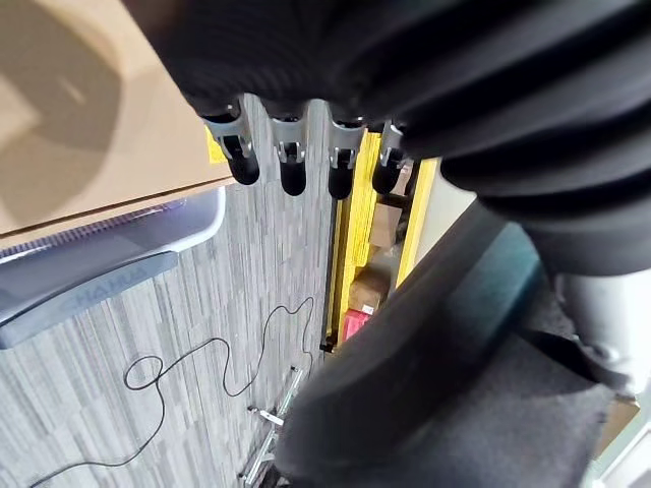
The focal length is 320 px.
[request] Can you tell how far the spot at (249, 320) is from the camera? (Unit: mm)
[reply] 1550 millimeters
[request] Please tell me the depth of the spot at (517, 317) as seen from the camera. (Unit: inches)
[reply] 5.3 inches
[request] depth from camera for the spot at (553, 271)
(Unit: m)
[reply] 0.101 meters
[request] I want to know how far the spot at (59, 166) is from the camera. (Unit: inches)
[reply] 9.3 inches
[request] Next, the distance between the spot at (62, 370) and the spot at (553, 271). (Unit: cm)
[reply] 107.4 centimeters
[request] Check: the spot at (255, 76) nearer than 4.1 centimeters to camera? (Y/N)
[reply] N
